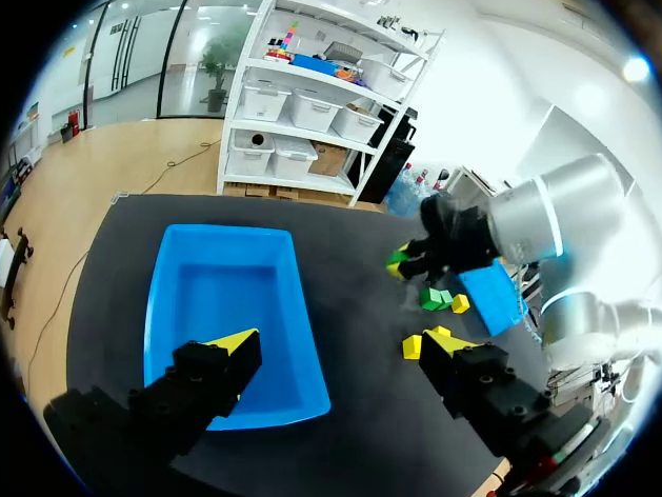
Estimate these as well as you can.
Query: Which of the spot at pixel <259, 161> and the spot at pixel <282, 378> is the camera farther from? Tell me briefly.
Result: The spot at pixel <259, 161> is further away.
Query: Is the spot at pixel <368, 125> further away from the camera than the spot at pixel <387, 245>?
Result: Yes.
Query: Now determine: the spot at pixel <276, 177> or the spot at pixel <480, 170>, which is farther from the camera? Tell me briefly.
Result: The spot at pixel <480, 170> is further away.
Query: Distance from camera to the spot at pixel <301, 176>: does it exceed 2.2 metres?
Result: No.
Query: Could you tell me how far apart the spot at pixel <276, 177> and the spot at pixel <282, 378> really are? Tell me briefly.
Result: approx 1.47 metres
